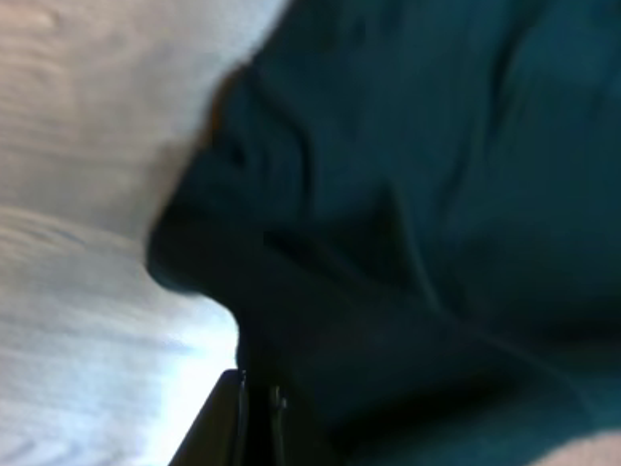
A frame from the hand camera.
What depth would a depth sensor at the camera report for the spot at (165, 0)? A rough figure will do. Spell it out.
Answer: three hundred three millimetres
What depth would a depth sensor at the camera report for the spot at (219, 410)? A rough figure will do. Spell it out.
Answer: seventy-six millimetres
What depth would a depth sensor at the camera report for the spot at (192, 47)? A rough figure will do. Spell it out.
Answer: three hundred twelve millimetres
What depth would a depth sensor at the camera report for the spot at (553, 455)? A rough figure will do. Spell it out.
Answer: four hundred thirty-two millimetres
